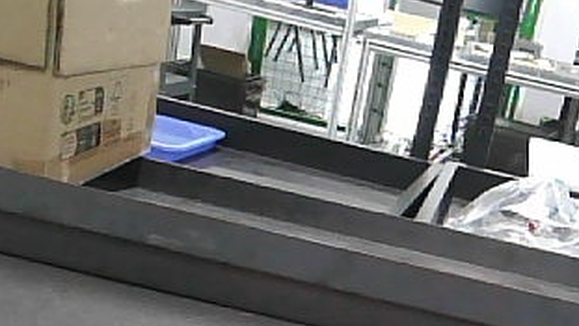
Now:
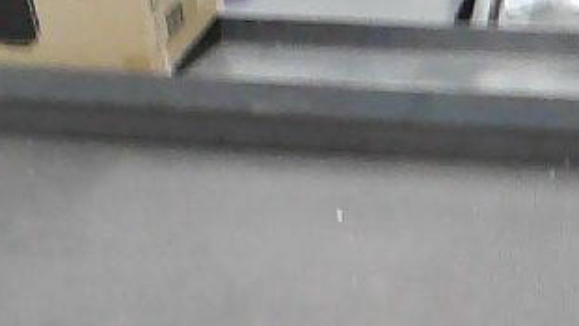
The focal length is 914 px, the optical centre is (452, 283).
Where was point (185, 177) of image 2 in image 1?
[43, 297]
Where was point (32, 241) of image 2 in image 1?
out of view
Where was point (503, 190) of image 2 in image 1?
out of view
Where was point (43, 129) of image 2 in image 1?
out of view
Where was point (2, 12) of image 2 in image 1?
out of view
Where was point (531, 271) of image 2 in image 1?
out of view
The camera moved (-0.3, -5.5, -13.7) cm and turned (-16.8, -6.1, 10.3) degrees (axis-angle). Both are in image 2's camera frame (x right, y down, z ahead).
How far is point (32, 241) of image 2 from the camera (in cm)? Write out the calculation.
Same point in image 1: out of view, so can't triangulate
Depth ≈ 79.4 cm
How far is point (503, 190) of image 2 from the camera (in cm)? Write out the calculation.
Same point in image 1: out of view, so can't triangulate
Depth ≈ 86.7 cm
